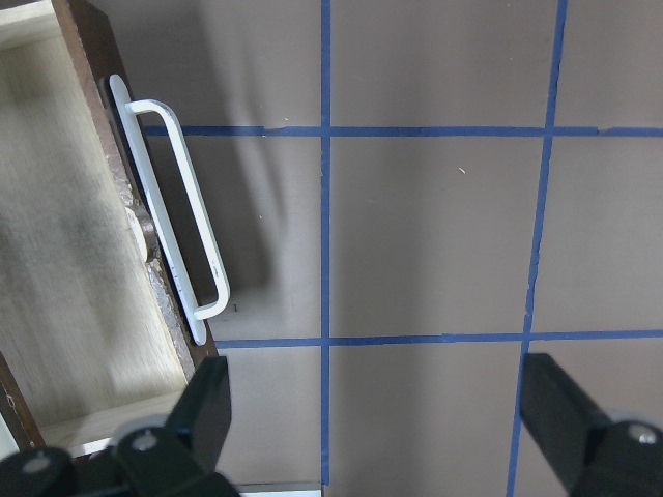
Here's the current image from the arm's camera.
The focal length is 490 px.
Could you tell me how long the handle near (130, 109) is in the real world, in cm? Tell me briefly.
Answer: Measured along its longest side, the handle near (130, 109) is about 16.3 centimetres.
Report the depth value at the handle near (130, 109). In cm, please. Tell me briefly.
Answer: In this image, the depth of the handle near (130, 109) is roughly 33.6 centimetres.
